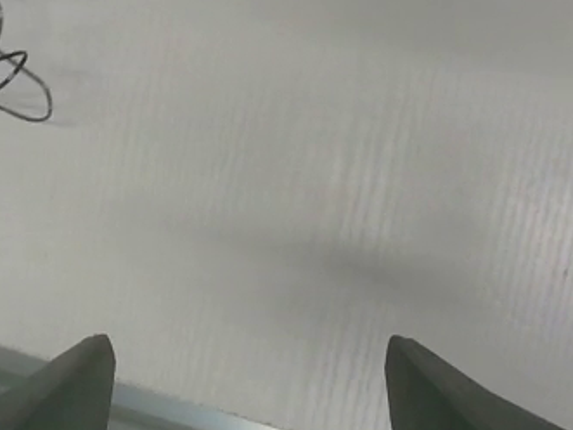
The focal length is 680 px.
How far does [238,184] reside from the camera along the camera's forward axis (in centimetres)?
28.4

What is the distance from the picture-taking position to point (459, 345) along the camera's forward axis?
0.270 m

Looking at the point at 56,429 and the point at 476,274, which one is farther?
the point at 476,274

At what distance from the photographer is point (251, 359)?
28.4cm

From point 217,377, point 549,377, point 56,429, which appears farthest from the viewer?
point 217,377

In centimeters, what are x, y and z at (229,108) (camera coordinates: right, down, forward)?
(-2.4, -4.4, 28.5)

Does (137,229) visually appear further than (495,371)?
Yes

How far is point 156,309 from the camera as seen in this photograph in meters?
0.290

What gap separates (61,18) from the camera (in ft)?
0.975

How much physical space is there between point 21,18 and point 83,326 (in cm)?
13.9

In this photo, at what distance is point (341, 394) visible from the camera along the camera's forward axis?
0.277 m

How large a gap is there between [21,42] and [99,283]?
0.367 ft

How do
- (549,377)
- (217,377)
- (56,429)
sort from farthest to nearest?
(217,377)
(549,377)
(56,429)

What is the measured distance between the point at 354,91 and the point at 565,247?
4.00 inches

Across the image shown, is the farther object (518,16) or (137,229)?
(137,229)

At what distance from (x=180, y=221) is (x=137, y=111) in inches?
1.98

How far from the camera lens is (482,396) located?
0.107 m

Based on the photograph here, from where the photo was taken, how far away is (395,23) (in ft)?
0.899

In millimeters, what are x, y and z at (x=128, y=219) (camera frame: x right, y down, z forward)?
(-68, 1, 292)

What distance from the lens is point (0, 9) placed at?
0.302 metres

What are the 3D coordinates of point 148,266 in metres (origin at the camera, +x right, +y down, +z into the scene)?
(-0.060, 0.022, 0.291)

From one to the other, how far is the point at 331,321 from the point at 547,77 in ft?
0.410

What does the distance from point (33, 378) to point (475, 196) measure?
0.201 m
